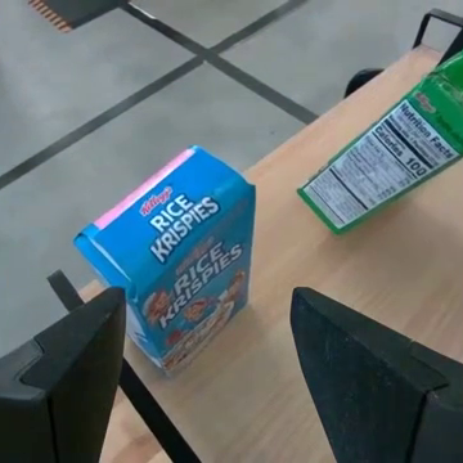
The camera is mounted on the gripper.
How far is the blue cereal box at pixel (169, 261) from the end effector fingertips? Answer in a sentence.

From the fingertips, the distance to the blue cereal box at pixel (169, 261) comes to 5.8 centimeters.

